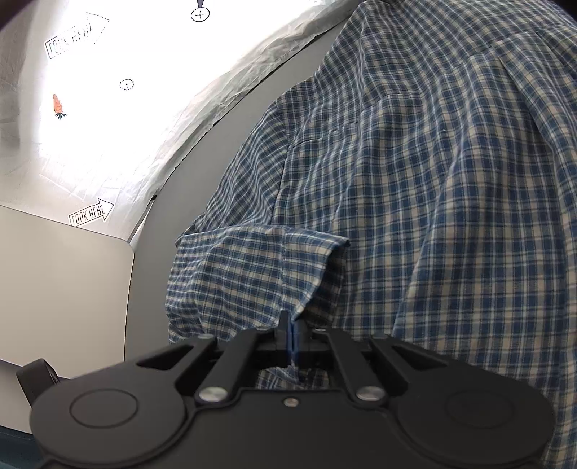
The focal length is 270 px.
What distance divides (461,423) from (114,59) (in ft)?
1.75

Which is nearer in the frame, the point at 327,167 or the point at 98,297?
the point at 327,167

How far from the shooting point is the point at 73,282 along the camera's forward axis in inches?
19.24

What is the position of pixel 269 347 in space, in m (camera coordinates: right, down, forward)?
(-0.010, 0.036, 0.096)

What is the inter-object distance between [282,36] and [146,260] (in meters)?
0.49

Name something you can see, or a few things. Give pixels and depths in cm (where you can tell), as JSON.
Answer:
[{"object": "folded sleeve", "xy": [252, 270]}, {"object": "shirt", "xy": [451, 180], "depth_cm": 11.4}, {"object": "plain white panel", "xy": [65, 288], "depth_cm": 46.9}]

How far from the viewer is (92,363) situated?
455 millimetres

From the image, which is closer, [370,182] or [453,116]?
[453,116]

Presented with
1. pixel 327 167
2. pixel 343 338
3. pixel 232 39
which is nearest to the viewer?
pixel 343 338

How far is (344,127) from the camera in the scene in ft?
0.66

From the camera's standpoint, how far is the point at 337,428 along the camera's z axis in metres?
0.05

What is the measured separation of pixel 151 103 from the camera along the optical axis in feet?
1.28

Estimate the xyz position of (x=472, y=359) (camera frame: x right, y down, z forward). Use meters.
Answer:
(0.084, 0.051, 0.099)

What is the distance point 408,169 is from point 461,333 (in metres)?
0.10

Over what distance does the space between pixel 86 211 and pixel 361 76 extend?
71.9 centimetres

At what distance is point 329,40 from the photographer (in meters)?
0.26

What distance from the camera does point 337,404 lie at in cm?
5.3

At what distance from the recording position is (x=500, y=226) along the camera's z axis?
101mm
